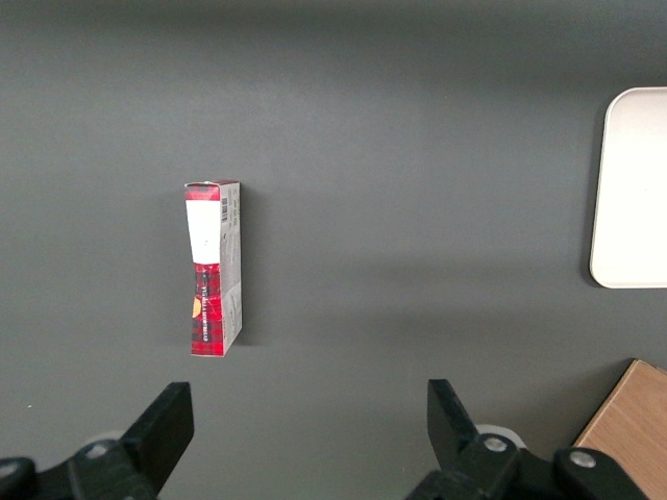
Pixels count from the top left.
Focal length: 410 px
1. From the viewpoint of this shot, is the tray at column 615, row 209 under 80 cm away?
Yes
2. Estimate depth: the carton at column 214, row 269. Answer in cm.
45.2
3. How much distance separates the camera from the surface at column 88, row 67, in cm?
50.3
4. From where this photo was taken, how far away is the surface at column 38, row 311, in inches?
22.0
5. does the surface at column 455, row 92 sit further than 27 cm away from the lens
Yes
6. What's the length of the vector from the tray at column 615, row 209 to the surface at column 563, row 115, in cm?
14.8
